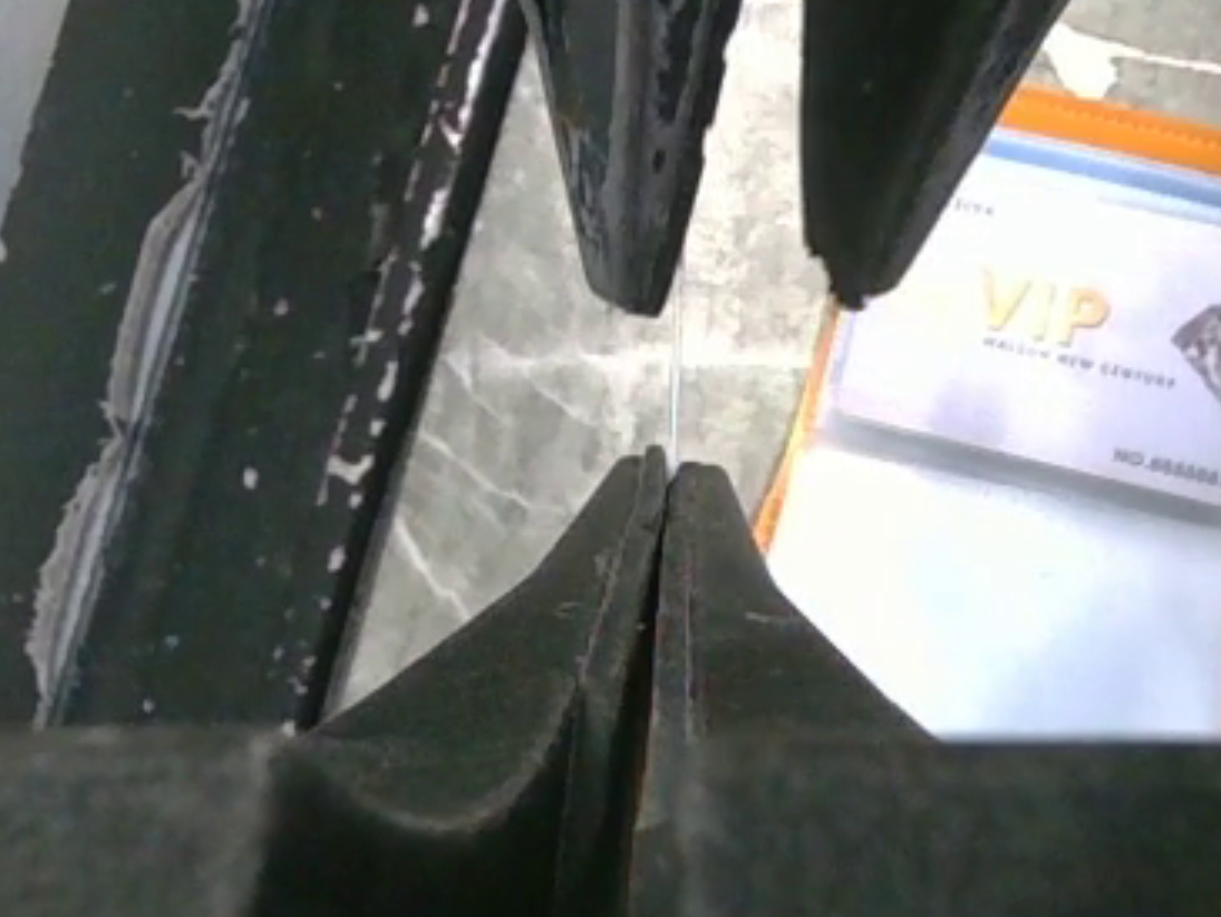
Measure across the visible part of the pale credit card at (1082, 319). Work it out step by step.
Physical size ≈ 5.8 cm
Endpoints: (1048, 463), (1114, 186)
Size in the image = sqrt((1114 - 1048)^2 + (463 - 186)^2) = 285 px
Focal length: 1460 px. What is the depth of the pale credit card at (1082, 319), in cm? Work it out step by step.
Distance = focal length * physical size / size in the image = 1460 * 5.8 / 285 = 29.7 cm
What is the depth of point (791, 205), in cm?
32.6
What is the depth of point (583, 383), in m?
0.33
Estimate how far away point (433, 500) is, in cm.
33.5
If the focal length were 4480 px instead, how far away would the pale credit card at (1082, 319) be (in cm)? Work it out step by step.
Distance = focal length * physical size / size in the image = 4480 * 5.8 / 285 = 91.2 cm
